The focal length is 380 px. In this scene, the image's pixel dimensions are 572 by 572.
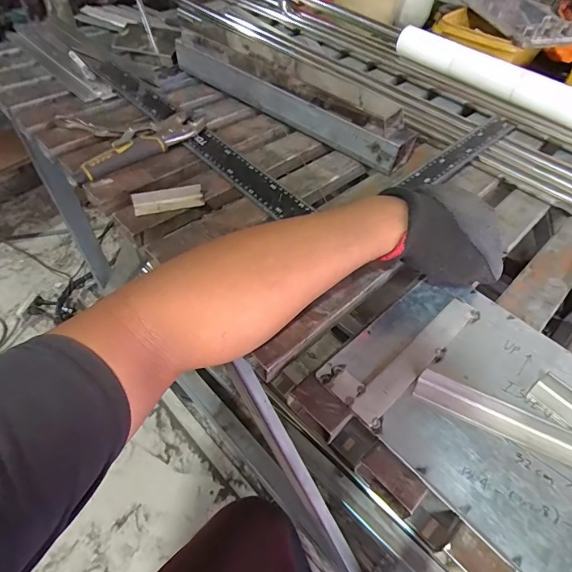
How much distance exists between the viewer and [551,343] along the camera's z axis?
0.365m

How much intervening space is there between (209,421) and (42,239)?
3.561ft

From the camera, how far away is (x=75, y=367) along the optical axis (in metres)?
0.257

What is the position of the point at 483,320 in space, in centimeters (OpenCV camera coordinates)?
(19.8, 3.4, 37.8)

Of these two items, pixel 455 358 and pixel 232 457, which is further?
pixel 232 457

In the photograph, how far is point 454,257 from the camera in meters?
0.342

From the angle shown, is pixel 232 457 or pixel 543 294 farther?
pixel 232 457

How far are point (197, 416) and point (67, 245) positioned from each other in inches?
37.20

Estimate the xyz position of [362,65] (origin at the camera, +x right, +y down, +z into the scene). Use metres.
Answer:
(0.155, -0.445, 0.763)

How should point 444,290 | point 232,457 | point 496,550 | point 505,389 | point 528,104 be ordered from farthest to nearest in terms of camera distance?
point 232,457 > point 528,104 > point 444,290 > point 505,389 > point 496,550

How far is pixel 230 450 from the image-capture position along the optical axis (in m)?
1.101

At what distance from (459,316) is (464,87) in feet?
1.639

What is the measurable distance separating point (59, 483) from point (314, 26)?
945 mm

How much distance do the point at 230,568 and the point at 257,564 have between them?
40 millimetres

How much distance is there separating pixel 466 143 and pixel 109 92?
559mm

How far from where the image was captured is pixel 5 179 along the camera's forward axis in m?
1.654

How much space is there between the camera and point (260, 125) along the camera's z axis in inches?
23.09

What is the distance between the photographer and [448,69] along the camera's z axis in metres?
0.663

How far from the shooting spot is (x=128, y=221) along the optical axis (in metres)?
0.442

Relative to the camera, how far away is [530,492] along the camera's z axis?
28.1 centimetres

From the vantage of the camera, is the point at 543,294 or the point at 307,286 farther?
the point at 543,294

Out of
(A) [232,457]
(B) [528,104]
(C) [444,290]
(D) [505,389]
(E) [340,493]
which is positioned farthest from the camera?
(A) [232,457]

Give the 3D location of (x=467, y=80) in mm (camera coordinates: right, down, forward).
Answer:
(314, -355, 652)
